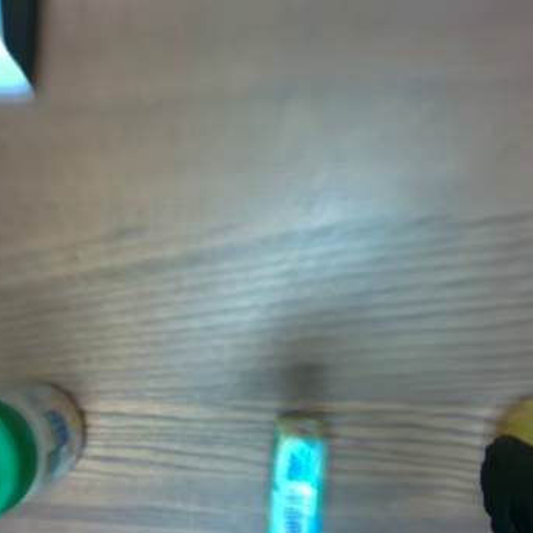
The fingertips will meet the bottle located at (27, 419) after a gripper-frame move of 4.9 inches to the left, 4.8 inches down and 6.0 inches forward.
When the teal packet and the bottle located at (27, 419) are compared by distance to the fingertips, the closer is the teal packet.
